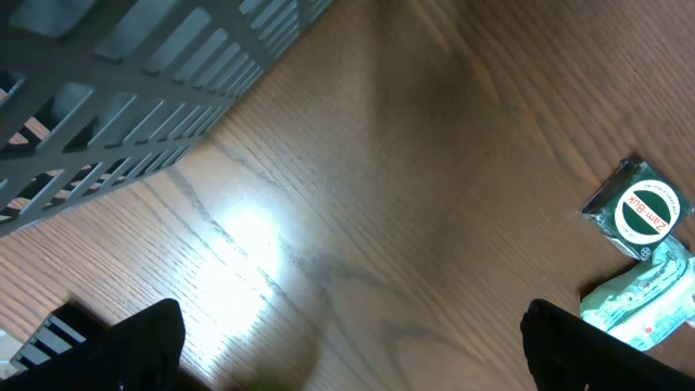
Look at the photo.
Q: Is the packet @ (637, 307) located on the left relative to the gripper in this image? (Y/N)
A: N
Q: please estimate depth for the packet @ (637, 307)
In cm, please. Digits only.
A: 30.2
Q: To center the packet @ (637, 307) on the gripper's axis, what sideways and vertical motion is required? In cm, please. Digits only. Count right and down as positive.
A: [25.0, 14.8]
